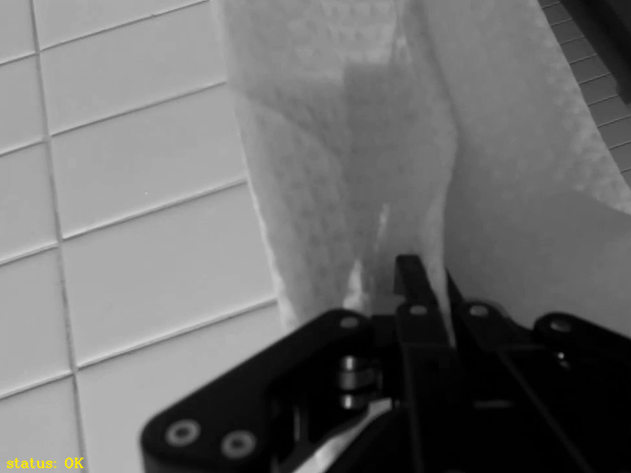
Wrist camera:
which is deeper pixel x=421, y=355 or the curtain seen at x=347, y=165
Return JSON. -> {"value": "curtain seen at x=347, y=165"}
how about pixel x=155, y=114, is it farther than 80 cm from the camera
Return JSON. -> {"value": false}
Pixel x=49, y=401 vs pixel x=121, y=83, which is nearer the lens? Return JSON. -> {"value": "pixel x=49, y=401"}
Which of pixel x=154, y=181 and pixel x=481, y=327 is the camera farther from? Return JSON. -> {"value": "pixel x=154, y=181"}
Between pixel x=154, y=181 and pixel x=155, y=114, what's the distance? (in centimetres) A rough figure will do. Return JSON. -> {"value_cm": 5}
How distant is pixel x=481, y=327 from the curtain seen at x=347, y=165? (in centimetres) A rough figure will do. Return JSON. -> {"value_cm": 10}
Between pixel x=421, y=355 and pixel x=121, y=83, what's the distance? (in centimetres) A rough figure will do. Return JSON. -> {"value_cm": 31}
